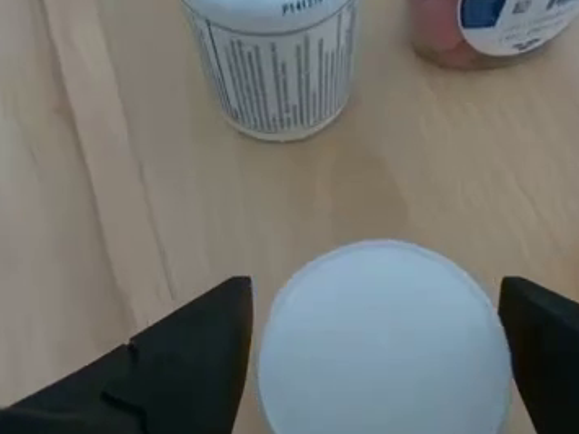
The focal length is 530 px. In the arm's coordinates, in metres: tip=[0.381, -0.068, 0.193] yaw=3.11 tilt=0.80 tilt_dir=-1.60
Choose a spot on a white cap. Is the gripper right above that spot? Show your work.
White cap: at (385, 367)
Going straight down, the gripper lands at: (382, 295)
Error right in the picture ≈ -0.001 m
Error up in the picture ≈ -0.016 m
Picture right, in the arm's axes = (cos(yaw), sin(yaw)) = (cos(3.11), sin(3.11)) = (-1.000, 0.032)
Picture up, in the arm's axes = (-sin(yaw), cos(yaw)) = (-0.032, -1.000)
Move = error right · picture right + error up · picture up = -0.001 · (-1.000, 0.032) + (-0.016) · (-0.032, -1.000) = (0.002, 0.016) m
Target = tip + move = (0.381, -0.068) + (0.002, 0.016) = (0.383, -0.052) m
Length of the move = √(0.002² + 0.016²) = 0.016 m
Lined up (within 0.02 m)? 0.016 < 0.02, so yes
